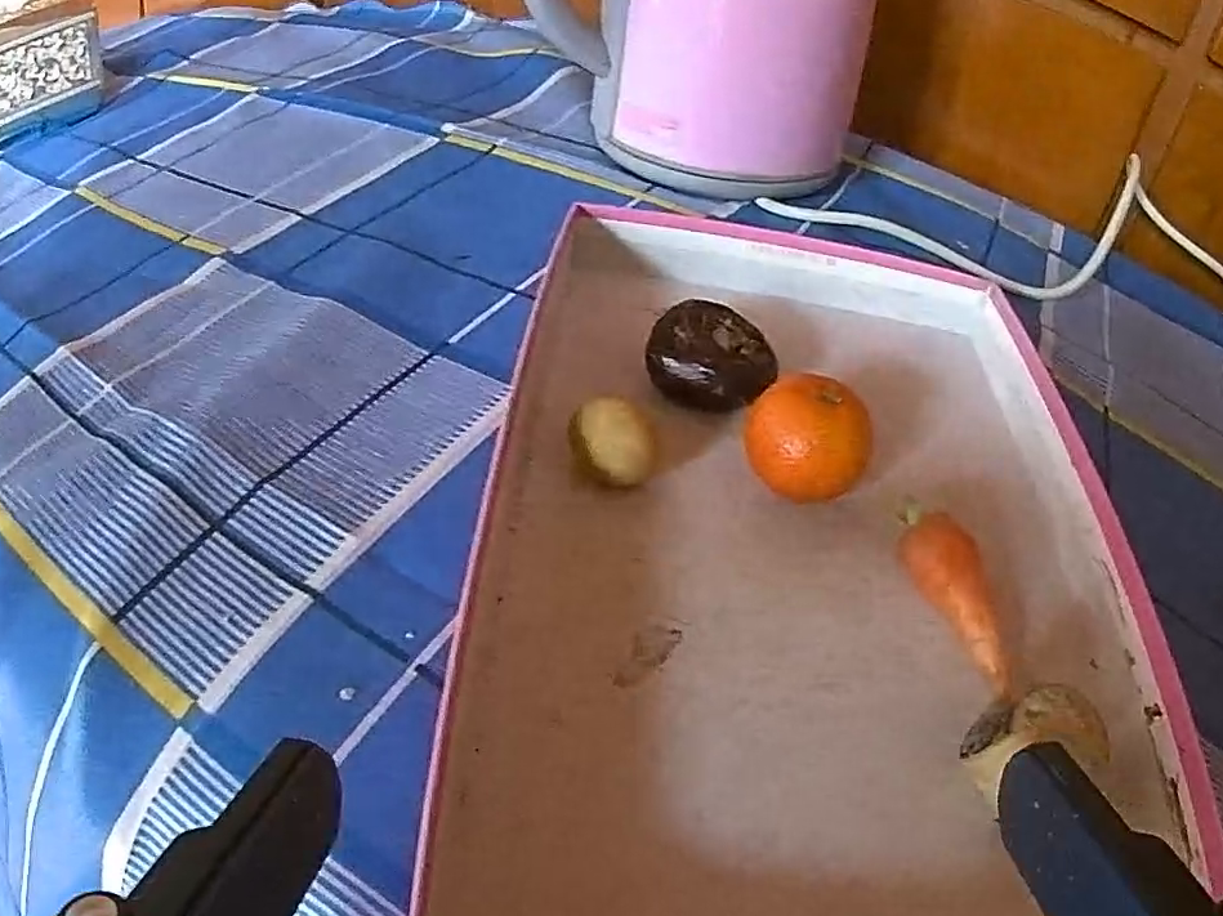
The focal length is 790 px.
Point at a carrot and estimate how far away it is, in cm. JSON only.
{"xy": [942, 558], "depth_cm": 21.5}
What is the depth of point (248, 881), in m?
0.07
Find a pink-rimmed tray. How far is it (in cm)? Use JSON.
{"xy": [713, 872], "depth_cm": 16.2}
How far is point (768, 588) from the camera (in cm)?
21.8
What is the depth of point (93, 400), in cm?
22.6
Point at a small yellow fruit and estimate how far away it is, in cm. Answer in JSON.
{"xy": [612, 436], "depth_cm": 22.1}
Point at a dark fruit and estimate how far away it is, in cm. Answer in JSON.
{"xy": [706, 354], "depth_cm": 25.3}
